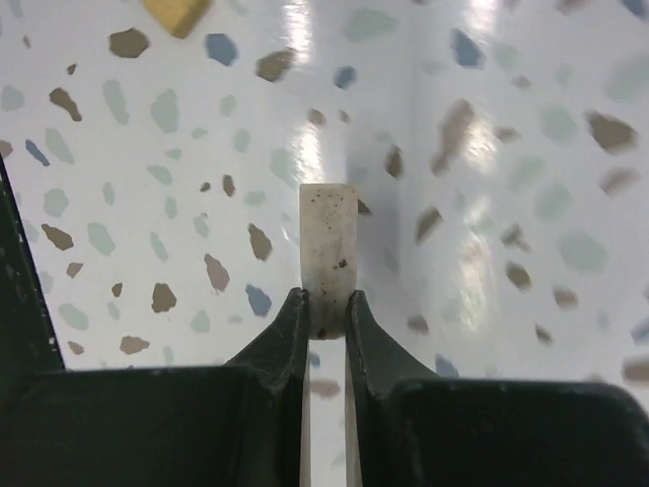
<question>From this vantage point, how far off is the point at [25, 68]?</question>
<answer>19.5 cm.</answer>
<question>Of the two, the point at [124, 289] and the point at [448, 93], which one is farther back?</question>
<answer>The point at [124, 289].</answer>
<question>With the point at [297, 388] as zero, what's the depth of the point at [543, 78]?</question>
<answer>8.1 cm.</answer>
